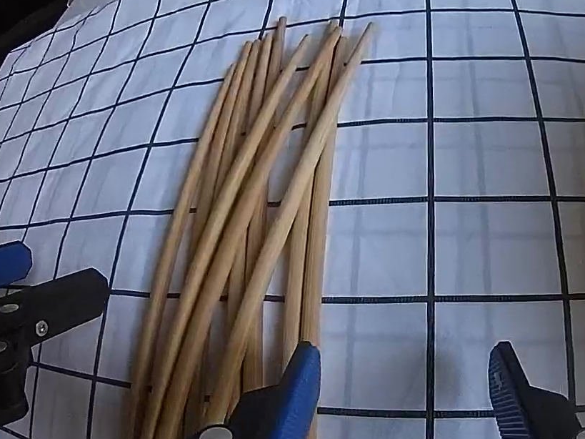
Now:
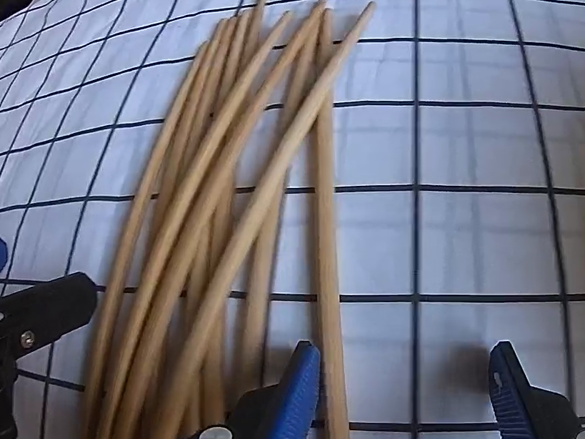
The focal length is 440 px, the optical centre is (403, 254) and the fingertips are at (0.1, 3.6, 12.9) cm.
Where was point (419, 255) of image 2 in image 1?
[433, 260]
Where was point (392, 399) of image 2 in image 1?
[406, 389]
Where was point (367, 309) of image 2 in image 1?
[382, 309]
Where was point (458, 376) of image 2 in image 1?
[468, 368]
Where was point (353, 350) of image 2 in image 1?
[368, 346]
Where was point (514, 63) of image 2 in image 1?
[521, 77]
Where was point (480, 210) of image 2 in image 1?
[488, 218]
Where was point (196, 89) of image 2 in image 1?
[227, 109]
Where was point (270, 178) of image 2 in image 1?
[293, 192]
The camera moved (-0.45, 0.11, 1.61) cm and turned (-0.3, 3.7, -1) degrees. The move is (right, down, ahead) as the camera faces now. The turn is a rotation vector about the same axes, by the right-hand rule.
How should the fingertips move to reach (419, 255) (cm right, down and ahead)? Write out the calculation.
In image 1: (433, 260)
Lens distortion: small
Corrected for the turn = (433, 260) rotated by (0.3, -3.7, 1) degrees = (404, 258)
Disparity in x = 404 - 419 = -15 px
Pixels from centre = 404 - 403 = 1 px
Depth = (focal length × move right - pixels from centre × move ahead) / disparity = (440 × (-0.45) - 1 × 1.61) / (-15) = (-198 - 1.61) / (-15) = -199.61 / (-15) = 13.3 cm
Right of the camera = (x - centre x) × depth / focal length = (419 - 403) × 13.3 / 440 = 0.5 cm
Down from the camera = (y - centre y) × depth / focal length = (255 - 254) × 13.3 / 440 = 0.0 cm
From the fingertips = (right, down, depth) - fingertips = (0.5, 0.0, 13.3) - (0.1, 3.6, 12.9) = (0.4, -3.6, 0.4) cm
Is that point where the fingertips would close? no
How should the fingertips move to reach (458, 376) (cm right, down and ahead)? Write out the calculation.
In image 1: (468, 368)
Lens distortion: small
Corrected for the turn = (468, 368) rotated by (0.3, -3.7, 1) degrees = (437, 366)
Disparity in x = 437 - 458 = -21 px
Pixels from centre = 437 - 403 = 34 px
Depth = (focal length × move right - pixels from centre × move ahead) / disparity = (440 × (-0.45) - 34 × 1.61) / (-21) = (-198 - 54.74) / (-21) = -252.74 / (-21) = 12.0 cm
Right of the camera = (x - centre x) × depth / focal length = (458 - 403) × 12.0 / 440 = 1.5 cm
Down from the camera = (y - centre y) × depth / focal length = (376 - 254) × 12.0 / 440 = 3.3 cm
From the fingertips = (right, down, depth) - fingertips = (1.5, 3.3, 12.0) - (0.1, 3.6, 12.9) = (1.4, -0.3, -0.9) cm
Is that point where the fingertips would close? yes
